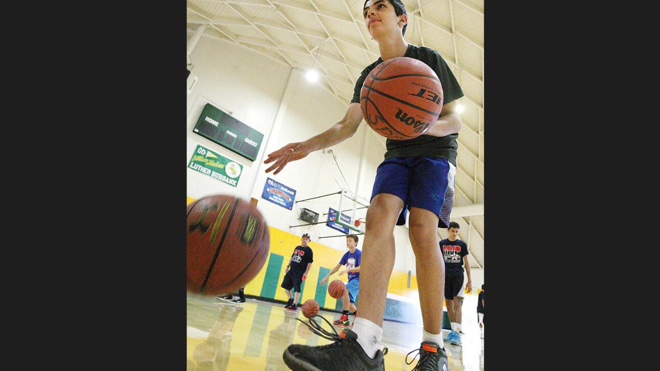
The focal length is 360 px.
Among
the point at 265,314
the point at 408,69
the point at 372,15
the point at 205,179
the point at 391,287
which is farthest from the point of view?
the point at 391,287

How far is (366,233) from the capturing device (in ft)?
4.17

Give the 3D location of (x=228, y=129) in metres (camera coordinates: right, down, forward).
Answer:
(-2.49, -1.38, 8.93)

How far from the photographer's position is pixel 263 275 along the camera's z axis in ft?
28.1

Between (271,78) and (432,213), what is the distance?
31.5 ft

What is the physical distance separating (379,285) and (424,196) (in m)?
0.36

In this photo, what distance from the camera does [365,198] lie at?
11920mm

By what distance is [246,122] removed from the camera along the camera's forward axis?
9.38 meters

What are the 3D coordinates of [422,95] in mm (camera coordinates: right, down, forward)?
(293, -288, 1156)

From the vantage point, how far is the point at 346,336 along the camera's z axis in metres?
1.04

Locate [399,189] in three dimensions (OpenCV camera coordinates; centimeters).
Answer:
(25, 1, 132)

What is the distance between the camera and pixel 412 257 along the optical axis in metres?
13.5

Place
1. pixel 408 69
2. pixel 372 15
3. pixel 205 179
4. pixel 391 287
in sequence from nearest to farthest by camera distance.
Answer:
pixel 408 69 → pixel 372 15 → pixel 205 179 → pixel 391 287

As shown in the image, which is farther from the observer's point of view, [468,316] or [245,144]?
[468,316]

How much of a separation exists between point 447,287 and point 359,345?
3560 millimetres

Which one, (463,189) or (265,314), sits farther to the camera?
(463,189)

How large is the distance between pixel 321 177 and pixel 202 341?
9.59 metres

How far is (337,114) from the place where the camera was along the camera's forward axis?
1178 cm

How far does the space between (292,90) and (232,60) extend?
1898mm

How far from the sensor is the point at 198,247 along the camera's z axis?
1.49m

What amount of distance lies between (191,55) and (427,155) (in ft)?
28.0

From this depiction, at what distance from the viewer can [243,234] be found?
62.7 inches

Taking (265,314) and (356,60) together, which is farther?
(356,60)
